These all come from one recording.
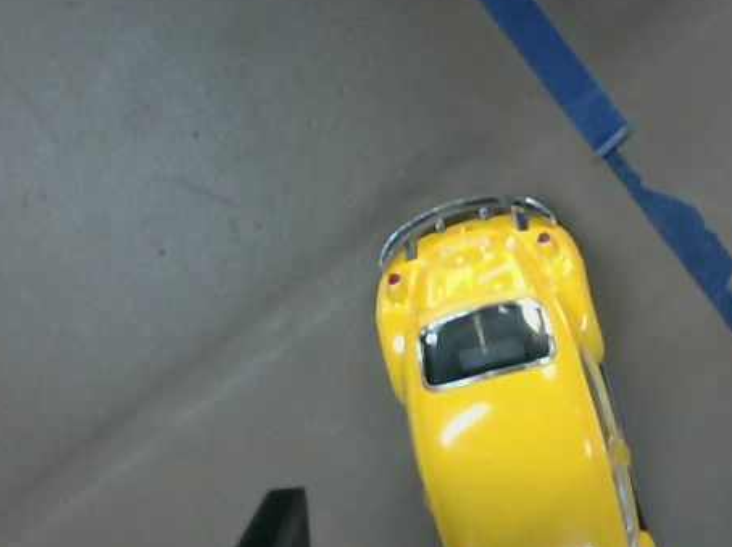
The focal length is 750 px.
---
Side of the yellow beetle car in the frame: right.
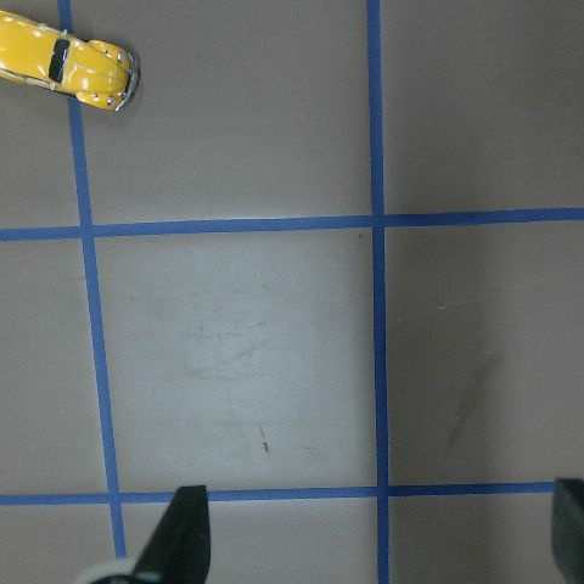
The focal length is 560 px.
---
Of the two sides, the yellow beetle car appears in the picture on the left.
